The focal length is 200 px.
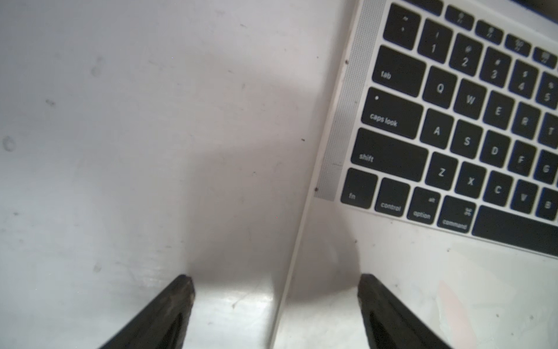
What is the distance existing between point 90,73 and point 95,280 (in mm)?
85

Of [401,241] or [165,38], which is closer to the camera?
[165,38]

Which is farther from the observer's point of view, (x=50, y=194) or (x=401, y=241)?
(x=401, y=241)

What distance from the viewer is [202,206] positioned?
93 mm

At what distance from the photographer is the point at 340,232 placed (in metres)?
0.103

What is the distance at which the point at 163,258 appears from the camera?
0.304ft

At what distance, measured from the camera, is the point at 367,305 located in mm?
90

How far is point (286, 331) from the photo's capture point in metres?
0.105

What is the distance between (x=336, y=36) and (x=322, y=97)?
27 millimetres

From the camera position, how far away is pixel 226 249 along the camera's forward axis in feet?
0.317

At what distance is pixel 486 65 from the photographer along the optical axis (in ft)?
0.340

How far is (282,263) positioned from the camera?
0.333ft

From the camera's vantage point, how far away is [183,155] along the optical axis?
9.0cm

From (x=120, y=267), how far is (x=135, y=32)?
0.097 meters

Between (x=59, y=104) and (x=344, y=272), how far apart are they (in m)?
0.149

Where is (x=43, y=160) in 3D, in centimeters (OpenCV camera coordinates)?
(-9.9, -0.6, 8.1)

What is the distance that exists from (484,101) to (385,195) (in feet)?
0.233

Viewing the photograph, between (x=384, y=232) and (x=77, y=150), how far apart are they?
0.149m

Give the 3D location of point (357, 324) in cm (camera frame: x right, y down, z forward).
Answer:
(4.3, 7.7, 11.0)

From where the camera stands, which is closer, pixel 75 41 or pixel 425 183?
pixel 75 41

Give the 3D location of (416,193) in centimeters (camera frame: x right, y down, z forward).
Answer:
(7.2, 0.9, 10.5)
